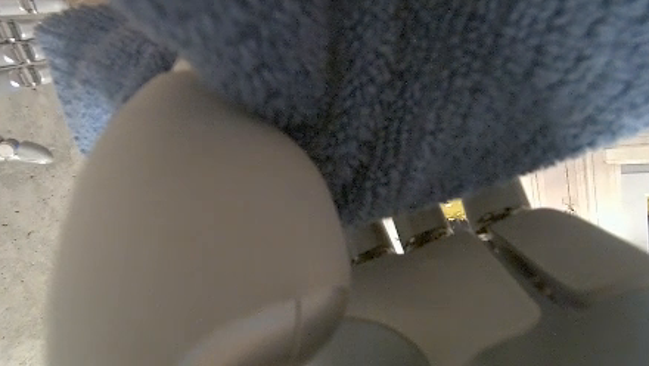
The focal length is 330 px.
Query: Looking at this photo, what's the depth of the surface at column 31, row 281?
Result: 67.6 centimetres
Query: Looking at this photo, what's the depth of the surface at column 16, row 289?
Result: 65.6 centimetres
Query: Looking at this photo, what's the depth of the surface at column 18, row 102?
Result: 66.8 centimetres
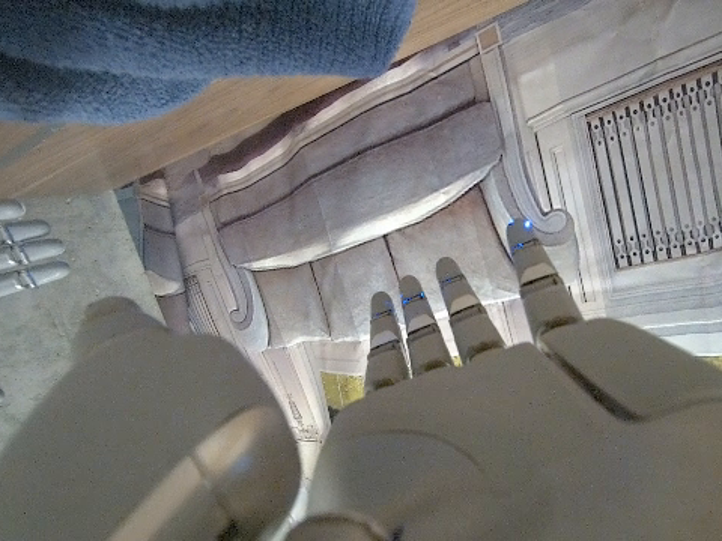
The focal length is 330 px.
Query: Looking at this photo, what's the depth of the surface at column 555, row 217?
Result: 42.5 centimetres
Query: Looking at this photo, what's the depth of the surface at column 716, row 284?
Result: 35.7 centimetres
Query: Looking at this photo, what's the depth of the surface at column 155, row 47?
Result: 14.3 centimetres
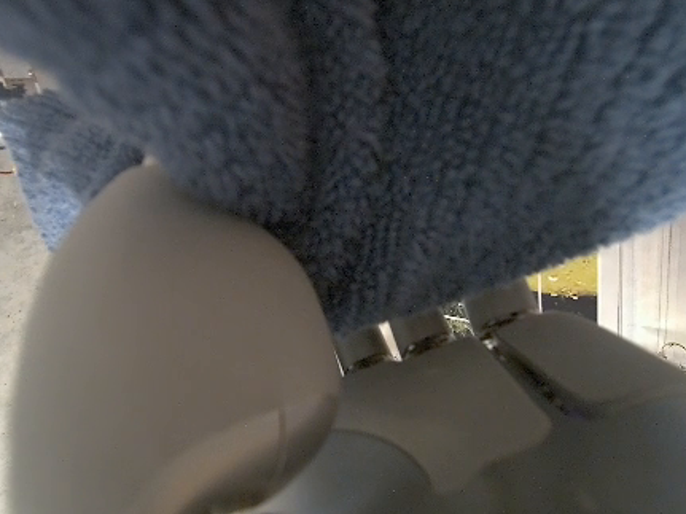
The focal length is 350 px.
Query: Looking at this photo, what's the depth of the surface at column 15, row 221?
Result: 60.7 centimetres
Query: Looking at this photo, what's the depth of the surface at column 672, row 338?
Result: 49.8 centimetres
Query: Looking at this photo, what's the depth of the surface at column 13, row 252?
Result: 60.9 centimetres
